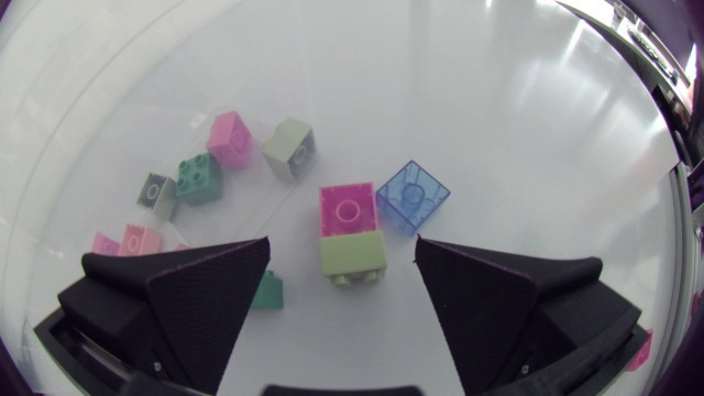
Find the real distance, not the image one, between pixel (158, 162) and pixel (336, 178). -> approx. 19.1 cm
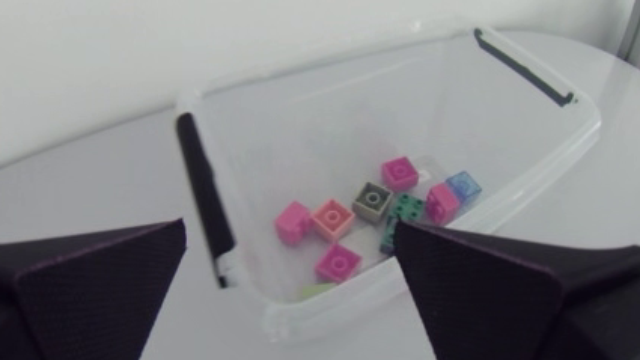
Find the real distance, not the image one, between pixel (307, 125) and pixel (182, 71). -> approx. 21.2 cm
